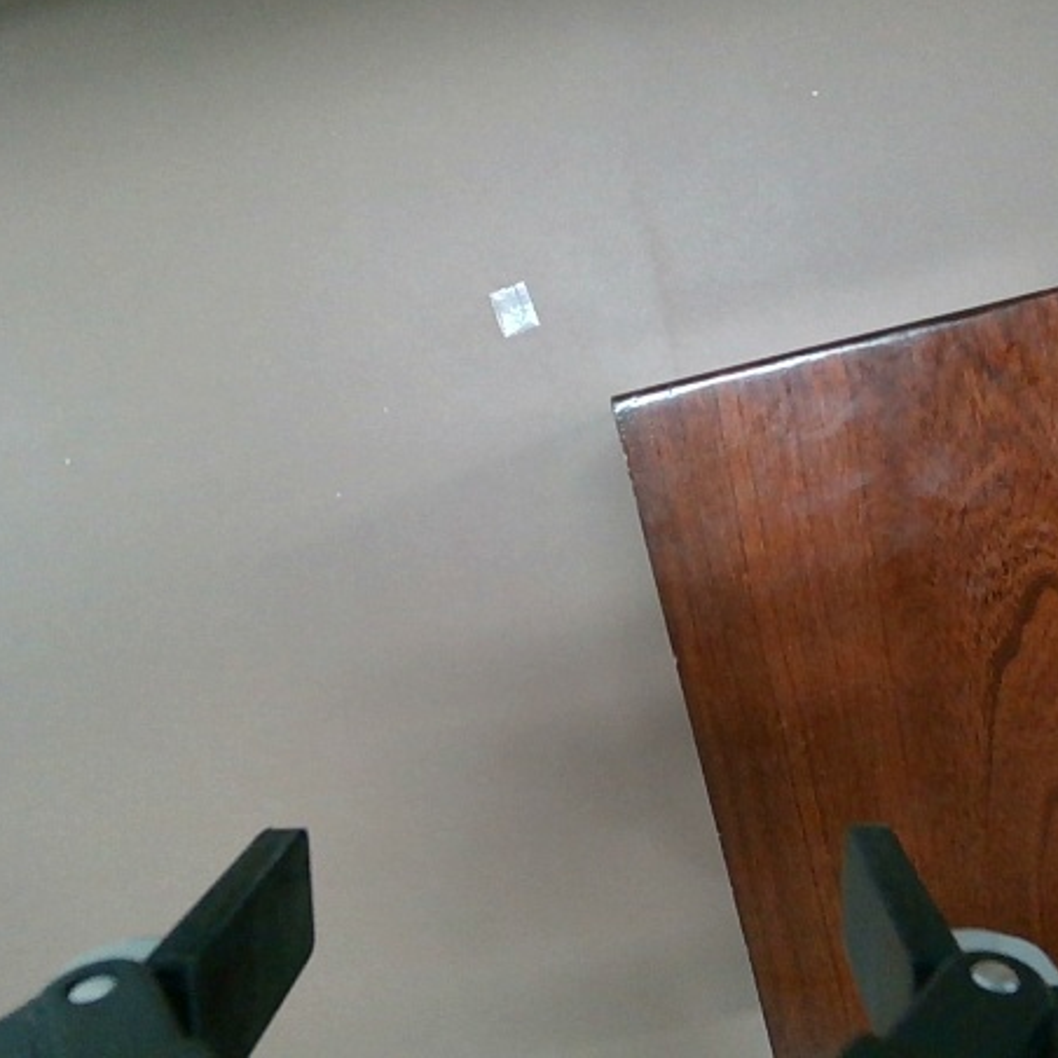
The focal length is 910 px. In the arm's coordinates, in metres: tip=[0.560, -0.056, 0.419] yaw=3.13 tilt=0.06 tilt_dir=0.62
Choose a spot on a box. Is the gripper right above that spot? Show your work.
Box: at (1002, 637)
Going straight down, the gripper lands at: (651, 520)
Error right in the picture ≈ 0.152 m
Error up in the picture ≈ -0.022 m
Picture right, in the arm's axes = (cos(yaw), sin(yaw)) = (cos(3.13), sin(3.13)) = (-1.000, 0.012)
Picture up, in the arm's axes = (-sin(yaw), cos(yaw)) = (-0.012, -1.000)
Move = error right × picture right + error up × picture up = 0.152 × (-1.000, 0.012) + (-0.022) × (-0.012, -1.000) = (-0.152, 0.024) m
Goal = tip + move = (0.560, -0.056) + (-0.152, 0.024) = (0.408, -0.032) m
Distance to move = √((-0.152)² + 0.024²) = 0.154 m
Lined up (within 0.02 m)? 0.154 ≥ 0.02, so no
